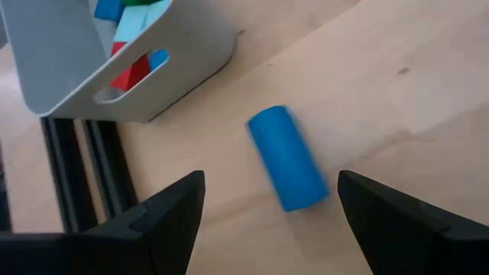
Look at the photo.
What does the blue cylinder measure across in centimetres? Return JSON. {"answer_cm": 2.9}
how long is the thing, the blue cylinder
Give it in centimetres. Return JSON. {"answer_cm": 6.3}
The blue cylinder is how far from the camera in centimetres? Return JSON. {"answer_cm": 14.7}
